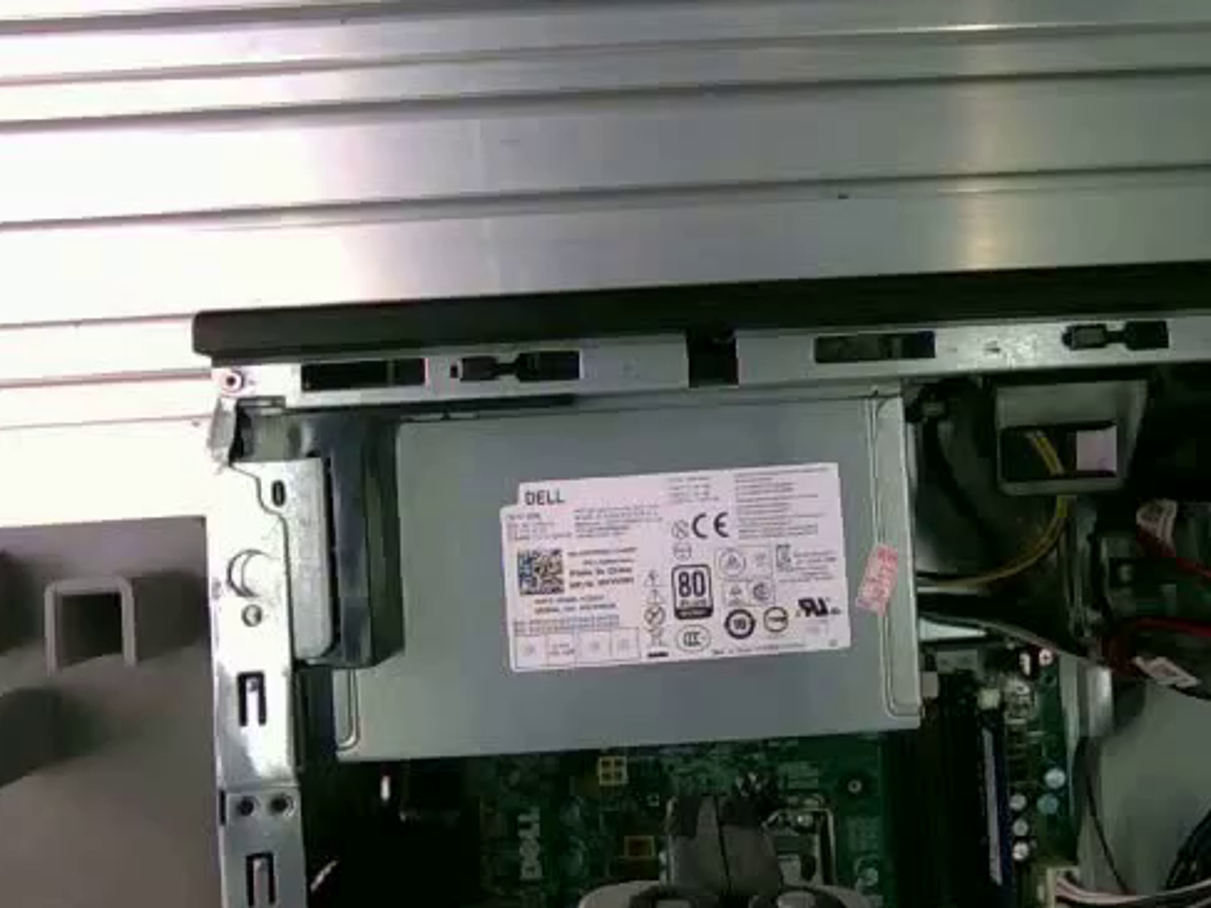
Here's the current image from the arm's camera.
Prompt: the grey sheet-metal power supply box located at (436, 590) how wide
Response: 76 mm

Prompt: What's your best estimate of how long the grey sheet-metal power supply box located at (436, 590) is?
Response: 116 mm

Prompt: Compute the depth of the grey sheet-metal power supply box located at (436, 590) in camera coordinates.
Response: 223 mm

